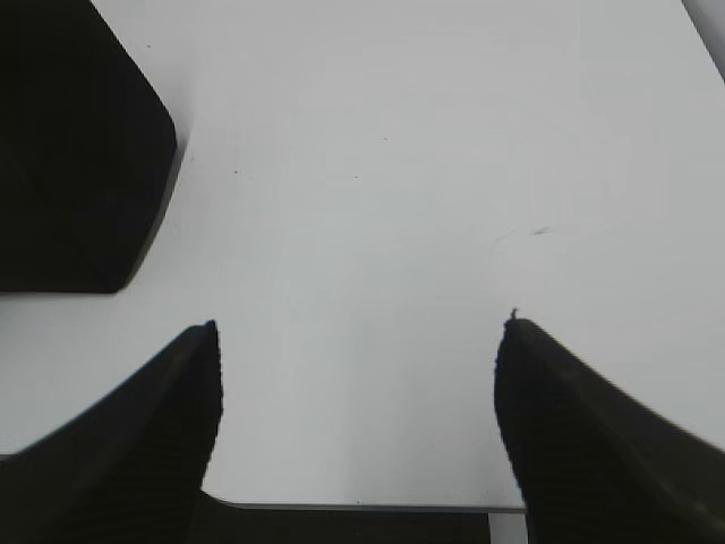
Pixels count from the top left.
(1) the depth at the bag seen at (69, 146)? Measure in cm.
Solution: about 32.8 cm
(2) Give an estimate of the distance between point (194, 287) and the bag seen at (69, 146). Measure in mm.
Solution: about 117 mm
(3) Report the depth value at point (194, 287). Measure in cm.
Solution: about 38.6 cm
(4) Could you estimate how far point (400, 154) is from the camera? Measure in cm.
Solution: about 44.4 cm
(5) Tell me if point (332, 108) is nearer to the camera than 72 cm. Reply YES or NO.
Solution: YES
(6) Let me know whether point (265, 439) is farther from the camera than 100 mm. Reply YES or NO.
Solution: YES
